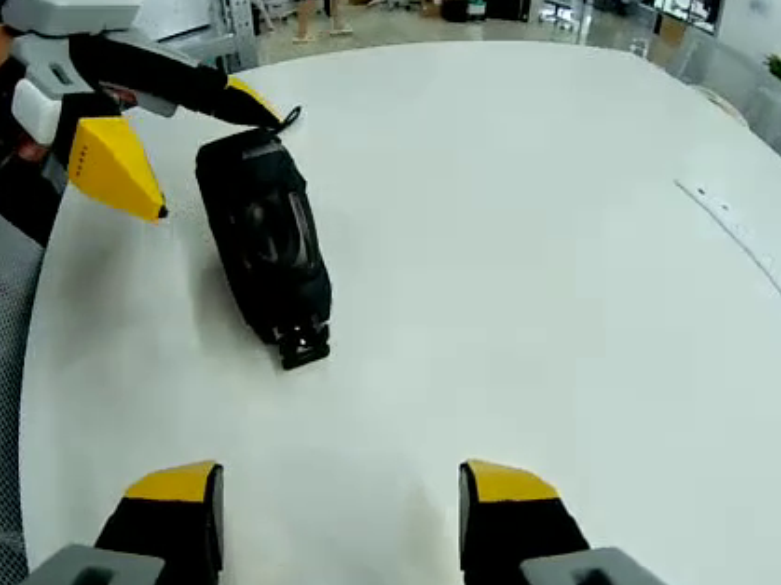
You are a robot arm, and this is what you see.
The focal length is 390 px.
Query: Give me the width of the tape measure, please. Use centimeters.
Result: 4.4 cm
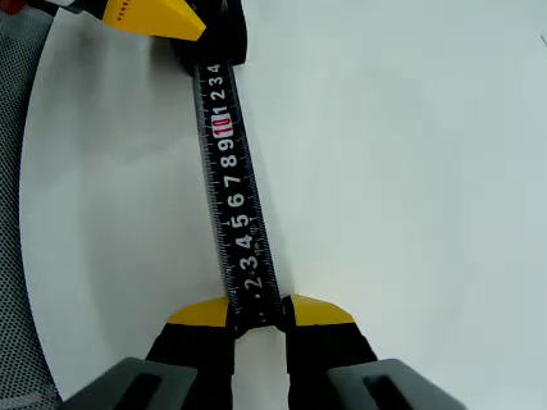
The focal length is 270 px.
Query: Give me the width of the blade, please. Use centimeters.
Result: 2.2 cm
